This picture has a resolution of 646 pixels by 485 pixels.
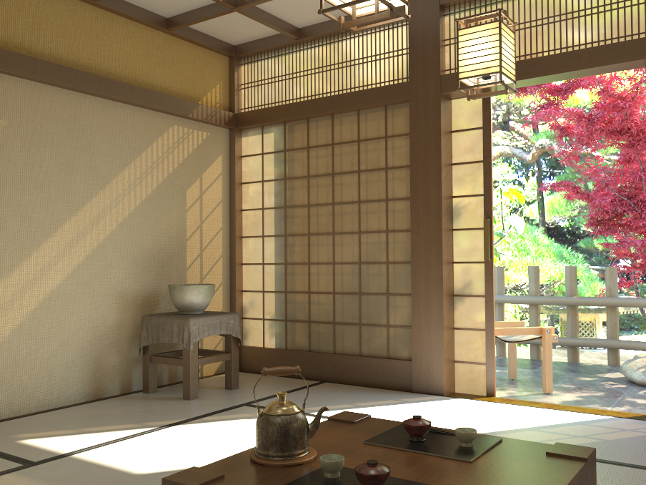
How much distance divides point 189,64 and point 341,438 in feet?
13.5

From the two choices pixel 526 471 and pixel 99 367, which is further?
pixel 99 367

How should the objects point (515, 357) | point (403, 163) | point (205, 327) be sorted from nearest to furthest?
point (205, 327), point (403, 163), point (515, 357)

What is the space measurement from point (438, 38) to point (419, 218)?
1.34 meters

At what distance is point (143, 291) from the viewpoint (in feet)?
16.5

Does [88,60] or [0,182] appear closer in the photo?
[0,182]

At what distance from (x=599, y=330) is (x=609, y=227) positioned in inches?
132

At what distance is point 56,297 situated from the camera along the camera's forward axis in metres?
4.40

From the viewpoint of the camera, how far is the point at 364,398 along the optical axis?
4.56m

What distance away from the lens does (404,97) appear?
487cm

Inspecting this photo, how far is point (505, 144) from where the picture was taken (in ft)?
34.2

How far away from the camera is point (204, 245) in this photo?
18.3ft

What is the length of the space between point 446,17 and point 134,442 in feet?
12.0

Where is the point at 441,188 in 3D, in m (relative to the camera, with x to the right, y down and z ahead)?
(0.88, -0.40, 4.67)

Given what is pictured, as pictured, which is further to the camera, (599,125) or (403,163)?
(599,125)

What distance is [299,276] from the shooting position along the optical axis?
5508mm

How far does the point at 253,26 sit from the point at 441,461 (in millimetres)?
4337

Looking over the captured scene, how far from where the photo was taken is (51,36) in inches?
174

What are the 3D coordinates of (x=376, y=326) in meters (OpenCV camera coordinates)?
(0.43, 0.67, 5.06)

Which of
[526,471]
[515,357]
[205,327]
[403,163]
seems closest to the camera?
[526,471]

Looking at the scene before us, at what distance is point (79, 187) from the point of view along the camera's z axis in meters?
4.58

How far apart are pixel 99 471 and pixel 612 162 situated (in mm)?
9137

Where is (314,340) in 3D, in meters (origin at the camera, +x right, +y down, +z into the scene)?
(-0.08, 0.83, 5.41)
